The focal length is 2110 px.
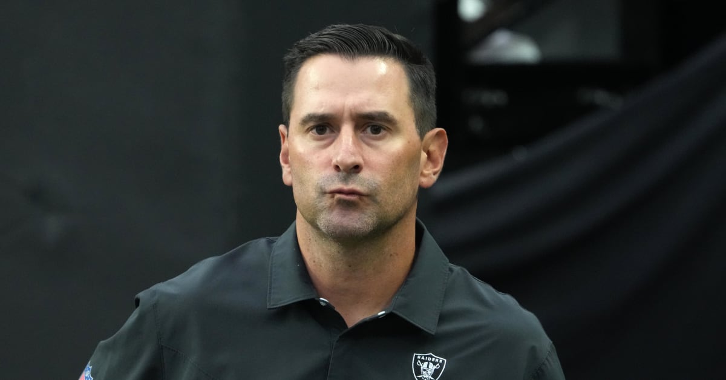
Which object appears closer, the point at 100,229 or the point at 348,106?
the point at 348,106

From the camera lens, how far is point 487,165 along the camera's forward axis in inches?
367

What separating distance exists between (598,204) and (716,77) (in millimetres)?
722

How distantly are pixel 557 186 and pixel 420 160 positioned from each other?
140 inches

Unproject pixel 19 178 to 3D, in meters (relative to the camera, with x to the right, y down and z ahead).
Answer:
(-1.23, -0.04, 7.57)

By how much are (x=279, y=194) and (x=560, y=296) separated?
1.57m

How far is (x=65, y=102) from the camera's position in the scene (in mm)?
7516

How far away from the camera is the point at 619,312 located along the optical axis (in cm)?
867

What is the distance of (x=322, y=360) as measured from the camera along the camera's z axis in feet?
16.4

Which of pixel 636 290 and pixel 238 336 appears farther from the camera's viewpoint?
pixel 636 290

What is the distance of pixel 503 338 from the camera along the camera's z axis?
5.16 meters

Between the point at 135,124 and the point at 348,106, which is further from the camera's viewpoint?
the point at 135,124

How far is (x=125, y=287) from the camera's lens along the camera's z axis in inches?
300

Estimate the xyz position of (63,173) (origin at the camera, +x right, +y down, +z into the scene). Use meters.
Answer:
(-1.07, -0.06, 7.53)

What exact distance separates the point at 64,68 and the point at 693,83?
274cm

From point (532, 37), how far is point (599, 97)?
2.51 ft

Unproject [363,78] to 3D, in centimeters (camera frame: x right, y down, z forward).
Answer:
(0, -27, 516)

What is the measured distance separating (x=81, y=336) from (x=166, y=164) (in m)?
0.69

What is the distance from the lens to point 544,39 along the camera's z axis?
1155 cm

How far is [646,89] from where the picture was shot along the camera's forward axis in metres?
9.01

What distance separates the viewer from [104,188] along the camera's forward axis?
7.55m
